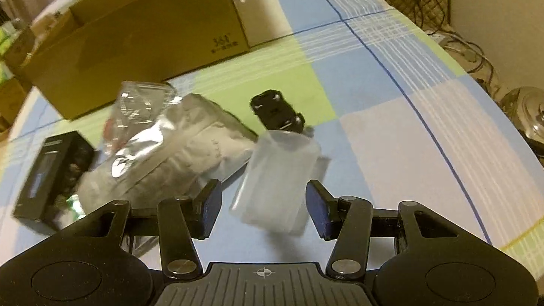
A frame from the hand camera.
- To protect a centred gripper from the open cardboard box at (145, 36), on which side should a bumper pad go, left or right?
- Left
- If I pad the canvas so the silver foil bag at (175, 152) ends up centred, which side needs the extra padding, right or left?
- Left
